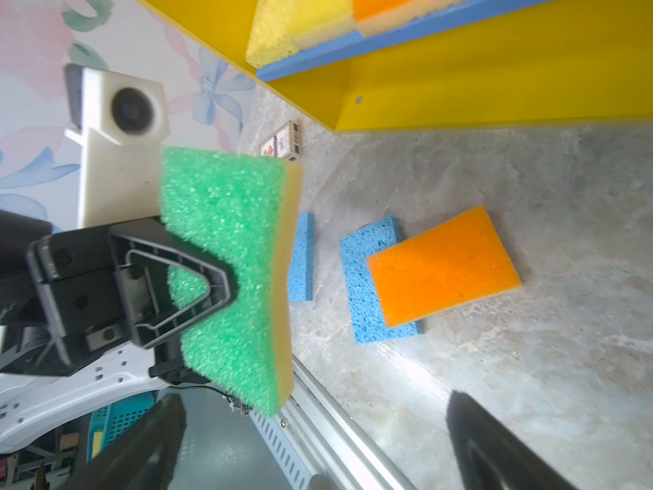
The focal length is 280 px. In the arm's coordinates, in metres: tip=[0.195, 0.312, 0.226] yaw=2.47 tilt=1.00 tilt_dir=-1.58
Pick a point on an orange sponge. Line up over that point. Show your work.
Orange sponge: at (451, 265)
Spot straight below the gripper: (481, 357)
Offset right in the picture ≈ -0.007 m
Offset up in the picture ≈ 0.073 m
Picture right, in the arm's axes = (cos(yaw), sin(yaw)) = (cos(2.47), sin(2.47)) = (-0.783, 0.622)
Picture up, in the arm's axes = (-sin(yaw), cos(yaw)) = (-0.622, -0.783)
Move = offset right × picture right + offset up × picture up = -0.007 × (-0.783, 0.622) + 0.073 × (-0.622, -0.783) = (-0.040, -0.062) m
Target = tip + move = (0.195, 0.312) + (-0.040, -0.062) = (0.155, 0.250) m
Distance to move = √((-0.040)² + (-0.062)²) = 0.074 m
Already lined up (within 0.02 m)? 0.074 ≥ 0.02, so no
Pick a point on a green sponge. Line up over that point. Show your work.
Green sponge: at (229, 198)
Spot straight below the gripper: (481, 357)
Offset right in the picture ≈ -0.024 m
Offset up in the picture ≈ 0.073 m
Picture right, in the arm's axes = (cos(yaw), sin(yaw)) = (cos(2.47), sin(2.47)) = (-0.783, 0.622)
Picture up, in the arm's axes = (-sin(yaw), cos(yaw)) = (-0.622, -0.783)
Move = offset right × picture right + offset up × picture up = -0.024 × (-0.783, 0.622) + 0.073 × (-0.622, -0.783) = (-0.027, -0.072) m
Target = tip + move = (0.195, 0.312) + (-0.027, -0.072) = (0.168, 0.240) m
Distance to move = √((-0.027)² + (-0.072)²) = 0.077 m
Already lined up (within 0.02 m)? 0.077 ≥ 0.02, so no
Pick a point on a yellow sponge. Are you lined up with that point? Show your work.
Yellow sponge: at (271, 45)
Spot straight below the gripper: (481, 357)
Offset right in the picture ≈ -0.091 m
Offset up in the picture ≈ 0.255 m
Picture right, in the arm's axes = (cos(yaw), sin(yaw)) = (cos(2.47), sin(2.47)) = (-0.783, 0.622)
Picture up, in the arm's axes = (-sin(yaw), cos(yaw)) = (-0.622, -0.783)
Move = offset right × picture right + offset up × picture up = -0.091 × (-0.783, 0.622) + 0.255 × (-0.622, -0.783) = (-0.087, -0.256) m
Target = tip + move = (0.195, 0.312) + (-0.087, -0.256) = (0.108, 0.056) m
Distance to move = √((-0.087)² + (-0.256)²) = 0.270 m
Lined up (within 0.02 m)? 0.270 ≥ 0.02, so no
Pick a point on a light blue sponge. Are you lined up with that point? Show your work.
Light blue sponge: at (379, 236)
Spot straight below the gripper: (481, 357)
Offset right in the picture ≈ -0.082 m
Offset up in the picture ≈ 0.118 m
Picture right, in the arm's axes = (cos(yaw), sin(yaw)) = (cos(2.47), sin(2.47)) = (-0.783, 0.622)
Picture up, in the arm's axes = (-sin(yaw), cos(yaw)) = (-0.622, -0.783)
Move = offset right × picture right + offset up × picture up = -0.082 × (-0.783, 0.622) + 0.118 × (-0.622, -0.783) = (-0.009, -0.143) m
Target = tip + move = (0.195, 0.312) + (-0.009, -0.143) = (0.186, 0.169) m
Distance to move = √((-0.009)² + (-0.143)²) = 0.143 m
Lined up (within 0.02 m)? 0.143 ≥ 0.02, so no
